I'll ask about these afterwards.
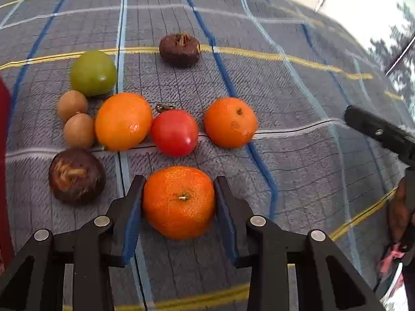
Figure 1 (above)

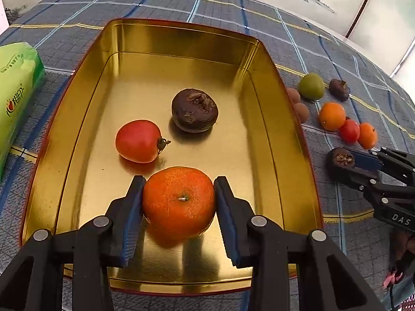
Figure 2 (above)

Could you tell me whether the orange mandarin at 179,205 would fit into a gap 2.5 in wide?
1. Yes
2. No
1
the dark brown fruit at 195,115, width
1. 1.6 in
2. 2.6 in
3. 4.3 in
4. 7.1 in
1
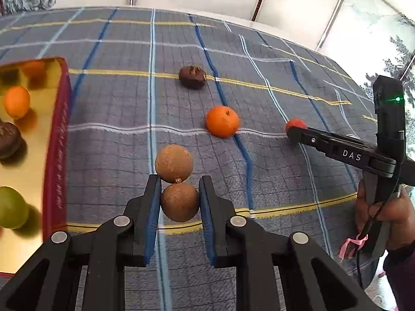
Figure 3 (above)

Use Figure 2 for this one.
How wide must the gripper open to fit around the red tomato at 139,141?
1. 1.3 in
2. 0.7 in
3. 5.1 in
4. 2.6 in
1
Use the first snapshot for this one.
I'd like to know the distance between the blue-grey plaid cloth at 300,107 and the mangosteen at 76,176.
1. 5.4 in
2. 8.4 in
2
